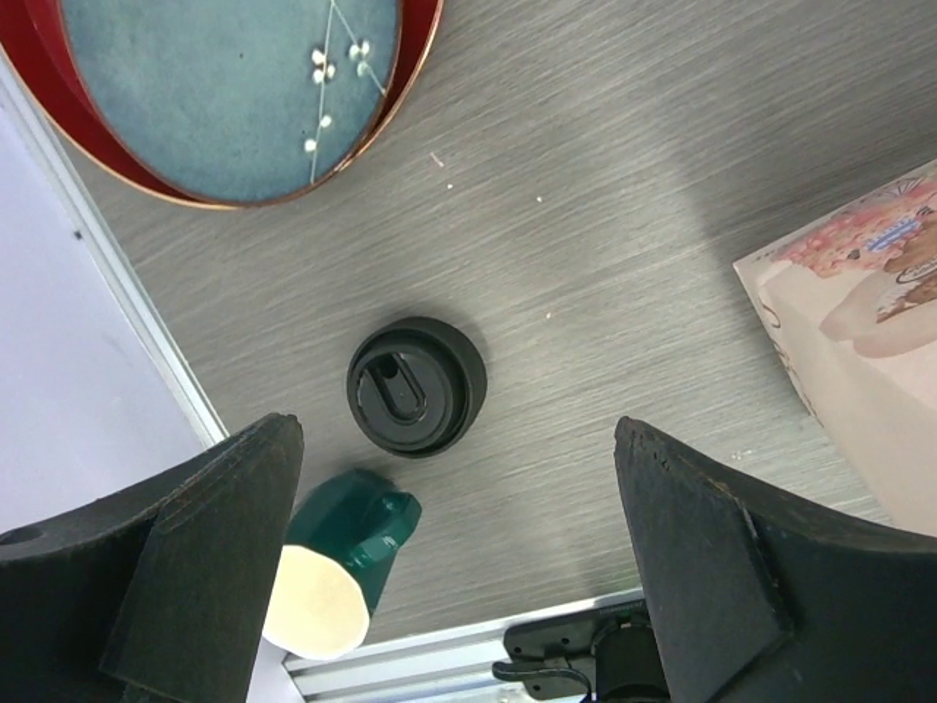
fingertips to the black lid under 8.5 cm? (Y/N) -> N
